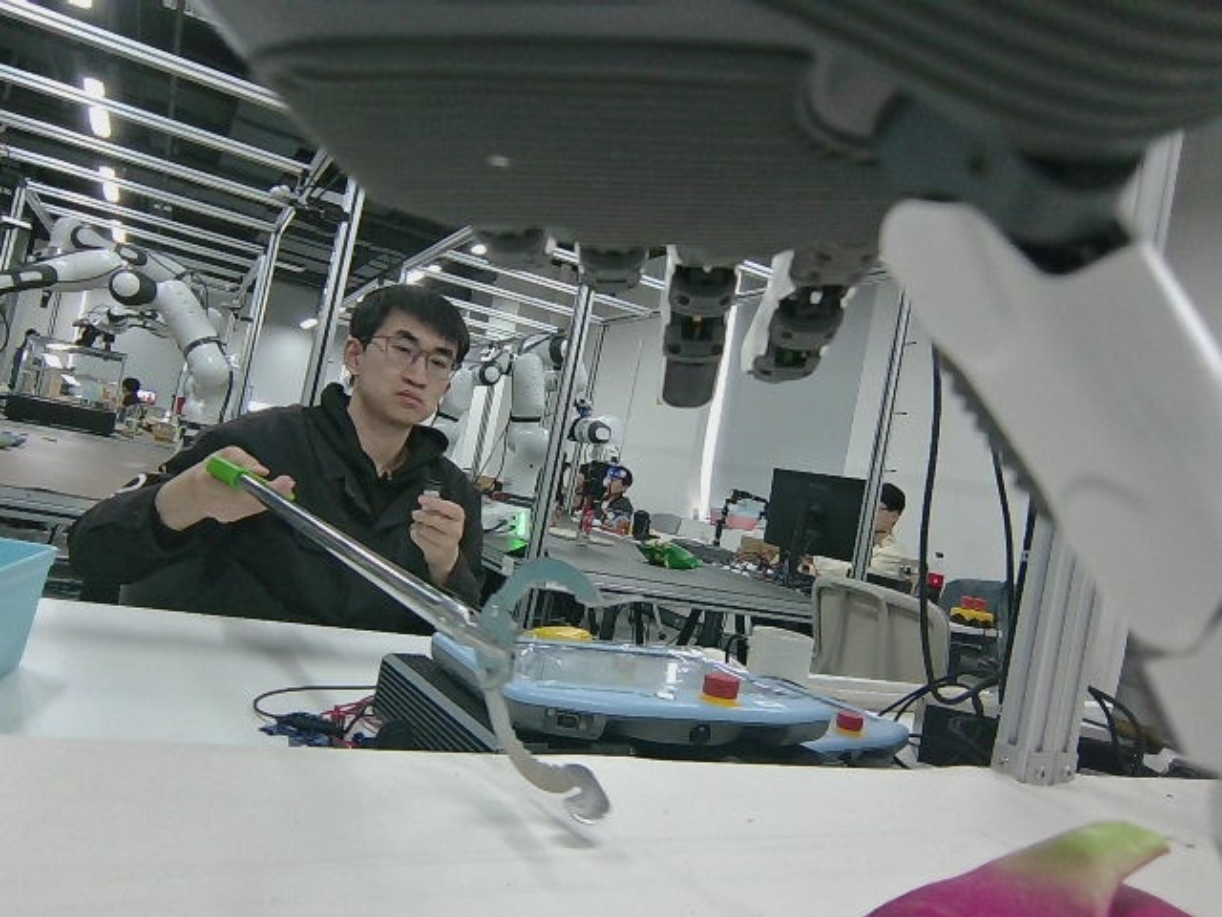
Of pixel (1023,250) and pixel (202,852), pixel (202,852) is lower.
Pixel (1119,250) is 20.8 centimetres above the table.
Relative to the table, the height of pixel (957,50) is 21.7 centimetres.
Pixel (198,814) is 0.0 centimetres above the table.
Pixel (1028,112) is 21.5 centimetres above the table.
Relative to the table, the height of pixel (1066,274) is 20.6 centimetres.
